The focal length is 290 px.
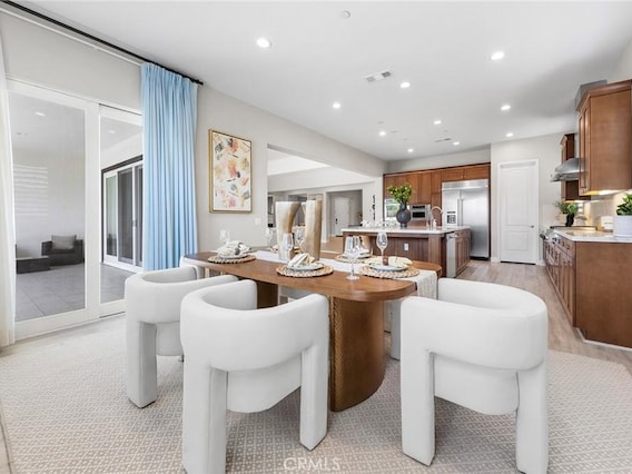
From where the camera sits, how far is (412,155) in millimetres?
7889

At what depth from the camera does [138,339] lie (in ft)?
5.09

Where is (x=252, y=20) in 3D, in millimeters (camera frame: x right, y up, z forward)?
(-557, 1896, 2561)

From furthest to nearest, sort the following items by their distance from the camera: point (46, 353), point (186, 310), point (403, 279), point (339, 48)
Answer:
point (339, 48)
point (46, 353)
point (403, 279)
point (186, 310)

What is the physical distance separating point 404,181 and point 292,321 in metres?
7.57

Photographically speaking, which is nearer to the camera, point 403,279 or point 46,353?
point 403,279

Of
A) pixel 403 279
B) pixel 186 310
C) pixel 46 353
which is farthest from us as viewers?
pixel 46 353

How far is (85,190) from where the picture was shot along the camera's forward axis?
2.93 m

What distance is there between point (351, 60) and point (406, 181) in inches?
207

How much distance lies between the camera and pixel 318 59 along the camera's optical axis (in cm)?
318

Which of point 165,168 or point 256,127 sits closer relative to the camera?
point 165,168

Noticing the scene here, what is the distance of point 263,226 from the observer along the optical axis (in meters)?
4.56

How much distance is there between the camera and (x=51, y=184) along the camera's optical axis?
2.79m

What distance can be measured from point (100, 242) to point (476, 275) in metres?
5.58

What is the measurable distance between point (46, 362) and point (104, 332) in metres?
0.57

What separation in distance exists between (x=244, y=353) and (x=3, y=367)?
2.25 metres

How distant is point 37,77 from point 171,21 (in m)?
1.24

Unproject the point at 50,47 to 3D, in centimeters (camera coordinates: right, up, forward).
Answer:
(-233, 167, 263)

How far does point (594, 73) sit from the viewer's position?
11.1 ft

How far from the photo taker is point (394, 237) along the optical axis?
15.4ft

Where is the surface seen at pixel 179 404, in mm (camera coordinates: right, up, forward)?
(-765, -942, 1658)

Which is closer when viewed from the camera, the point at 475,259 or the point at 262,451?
the point at 262,451

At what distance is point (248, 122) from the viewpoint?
4330 millimetres
